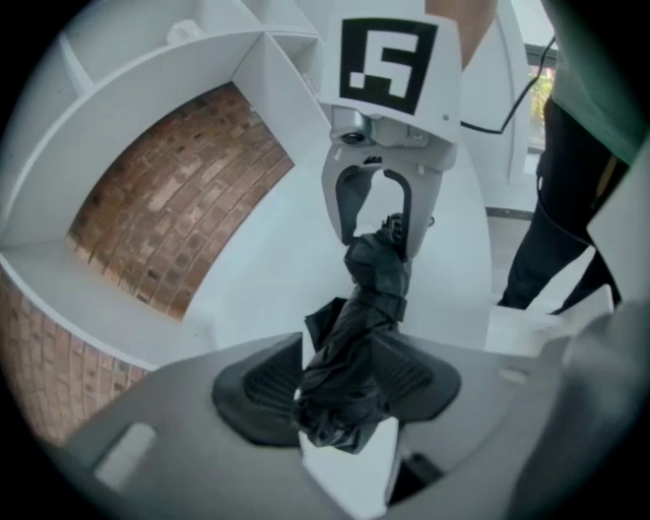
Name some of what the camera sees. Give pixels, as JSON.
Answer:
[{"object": "black folded cloth umbrella", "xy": [359, 315]}]

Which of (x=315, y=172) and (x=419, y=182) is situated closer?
(x=419, y=182)

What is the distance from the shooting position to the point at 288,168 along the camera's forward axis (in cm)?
64.8

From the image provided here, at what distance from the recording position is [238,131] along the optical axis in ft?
1.44

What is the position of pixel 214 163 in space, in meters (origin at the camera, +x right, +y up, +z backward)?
(-0.404, 0.333, -0.410)

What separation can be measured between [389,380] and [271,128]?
718 millimetres

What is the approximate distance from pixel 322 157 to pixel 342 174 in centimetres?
44.2

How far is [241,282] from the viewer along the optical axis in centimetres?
38.7

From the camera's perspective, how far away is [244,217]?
53.5 centimetres

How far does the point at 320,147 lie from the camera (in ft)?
1.51

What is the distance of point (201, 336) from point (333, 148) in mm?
535

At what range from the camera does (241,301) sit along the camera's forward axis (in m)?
0.36

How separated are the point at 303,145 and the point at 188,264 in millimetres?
568

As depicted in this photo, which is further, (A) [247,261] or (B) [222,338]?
(A) [247,261]

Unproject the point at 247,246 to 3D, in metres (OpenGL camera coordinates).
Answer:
(-0.257, 0.037, -0.439)

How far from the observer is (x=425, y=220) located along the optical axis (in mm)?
120

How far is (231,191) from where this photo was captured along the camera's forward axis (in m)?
0.48

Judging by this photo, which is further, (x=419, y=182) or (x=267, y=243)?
(x=267, y=243)
